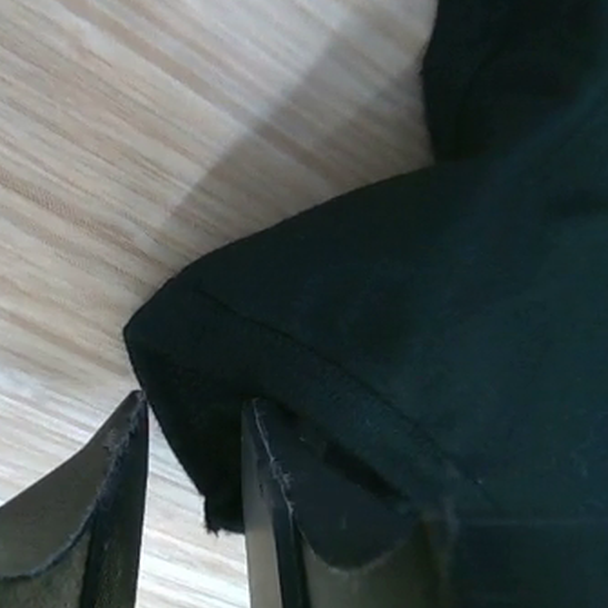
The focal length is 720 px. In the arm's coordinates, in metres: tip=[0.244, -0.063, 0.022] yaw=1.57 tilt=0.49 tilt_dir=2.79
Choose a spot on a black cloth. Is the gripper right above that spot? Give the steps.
Black cloth: pixel (536, 327)
Spot straight below the gripper: (193, 395)
Offset right in the image ≈ 0.080 m
Offset up in the image ≈ 0.010 m
Image right, in the arm's axes = (cos(yaw), sin(yaw)) = (cos(1.57), sin(1.57)) = (0.001, 1.000)
Image up, in the arm's axes = (-sin(yaw), cos(yaw)) = (-1.000, 0.001)
Move = offset right × image right + offset up × image up = 0.080 × (0.001, 1.000) + 0.010 × (-1.000, 0.001) = (-0.010, 0.080) m
New position = tip + move = (0.244, -0.063) + (-0.010, 0.080) = (0.234, 0.017) m
Distance to move = √((-0.010)² + 0.080²) = 0.081 m
Lined up (within 0.02 m)? 0.081 ≥ 0.02, so no
